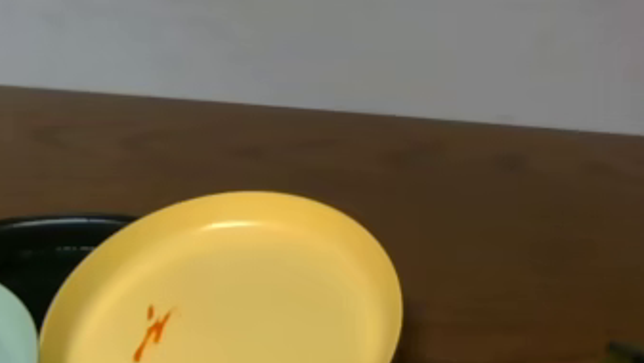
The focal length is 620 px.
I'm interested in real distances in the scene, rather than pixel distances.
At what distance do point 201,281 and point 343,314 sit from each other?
0.086 m

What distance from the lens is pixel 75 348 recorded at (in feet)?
1.026

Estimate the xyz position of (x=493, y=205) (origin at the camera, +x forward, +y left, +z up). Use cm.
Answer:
(48.8, -13.0, -1.8)

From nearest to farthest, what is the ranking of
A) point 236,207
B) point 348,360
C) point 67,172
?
point 348,360 < point 236,207 < point 67,172

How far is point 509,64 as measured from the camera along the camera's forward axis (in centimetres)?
59.2

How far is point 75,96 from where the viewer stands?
63.3 centimetres

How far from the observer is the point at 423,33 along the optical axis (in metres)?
0.584

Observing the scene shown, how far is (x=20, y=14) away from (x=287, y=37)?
10.76 inches

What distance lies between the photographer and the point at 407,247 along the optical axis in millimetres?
433

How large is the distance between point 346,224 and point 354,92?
28.9 centimetres

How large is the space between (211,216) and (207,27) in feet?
0.902

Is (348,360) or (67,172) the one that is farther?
(67,172)

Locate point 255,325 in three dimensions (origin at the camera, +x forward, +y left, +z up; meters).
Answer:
(0.327, 0.036, -0.076)

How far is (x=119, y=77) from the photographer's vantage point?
0.625 m

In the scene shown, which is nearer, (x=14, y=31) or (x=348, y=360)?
(x=348, y=360)

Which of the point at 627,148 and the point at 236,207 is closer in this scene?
the point at 236,207

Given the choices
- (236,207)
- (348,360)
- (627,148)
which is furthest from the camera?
(627,148)

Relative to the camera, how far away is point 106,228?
0.395 metres

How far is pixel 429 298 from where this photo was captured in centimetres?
38.6

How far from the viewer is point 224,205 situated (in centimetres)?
38.2

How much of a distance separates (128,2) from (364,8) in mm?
225

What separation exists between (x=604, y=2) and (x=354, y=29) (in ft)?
0.711

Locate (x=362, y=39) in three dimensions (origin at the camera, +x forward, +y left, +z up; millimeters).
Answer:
(590, -36, 134)
